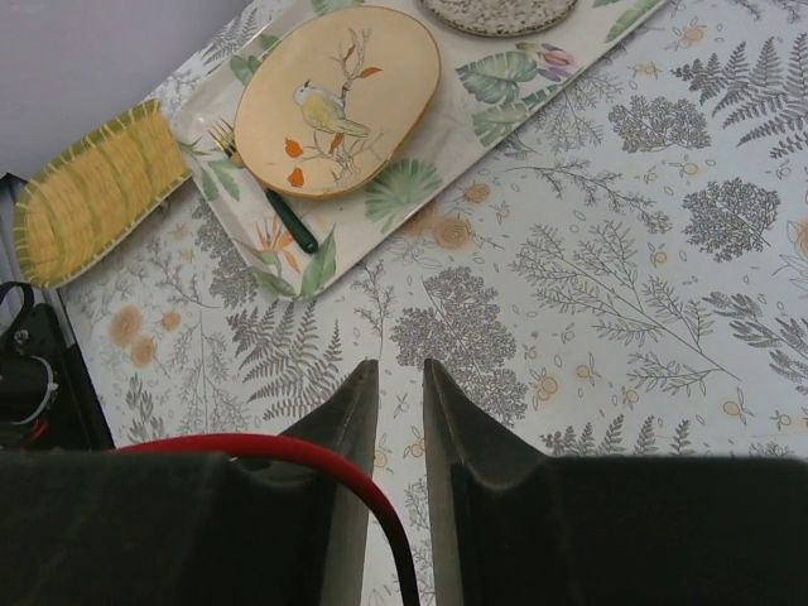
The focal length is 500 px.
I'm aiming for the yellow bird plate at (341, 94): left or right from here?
Left.
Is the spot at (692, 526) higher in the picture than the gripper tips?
No.
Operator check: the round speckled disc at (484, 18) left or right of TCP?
Right.
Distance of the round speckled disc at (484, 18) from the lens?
About 44.0cm.
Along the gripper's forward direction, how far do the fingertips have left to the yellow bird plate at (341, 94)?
About 36.9cm.
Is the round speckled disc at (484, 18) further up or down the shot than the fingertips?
Up.
